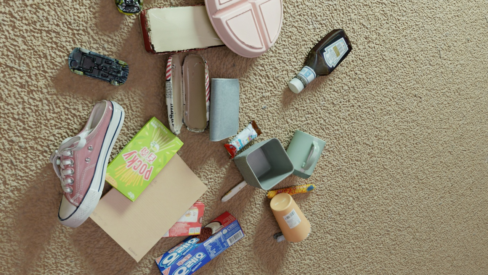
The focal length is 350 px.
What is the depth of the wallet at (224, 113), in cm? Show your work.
Edges: (225, 78), (223, 139)
Real span ≈ 13.2 cm
Span in the image = sqrt((225 - 223)^2 + (139 - 78)^2) = 61 px
Depth = focal length * real span / span in the image = 350 * 13.2 / 61 = 75.7 cm
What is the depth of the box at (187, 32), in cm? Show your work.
Edges: (145, 48), (222, 42)
Real span ≈ 15.2 cm
Span in the image = sqrt((222 - 145)^2 + (48 - 42)^2) = 77 px
Depth = focal length * real span / span in the image = 350 * 15.2 / 77 = 69.1 cm
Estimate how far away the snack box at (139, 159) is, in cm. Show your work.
Edges: (168, 129), (115, 188)
Real span ≈ 16.1 cm
Span in the image = sqrt((168 - 115)^2 + (188 - 129)^2) = 79 px
Depth = focal length * real span / span in the image = 350 * 16.1 / 79 = 71.3 cm
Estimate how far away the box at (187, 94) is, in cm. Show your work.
Edges: (191, 54), (191, 131)
Real span ≈ 15.7 cm
Span in the image = 131 - 54 = 77 px
Depth = focal length * real span / span in the image = 350 * 15.7 / 77 = 71.4 cm
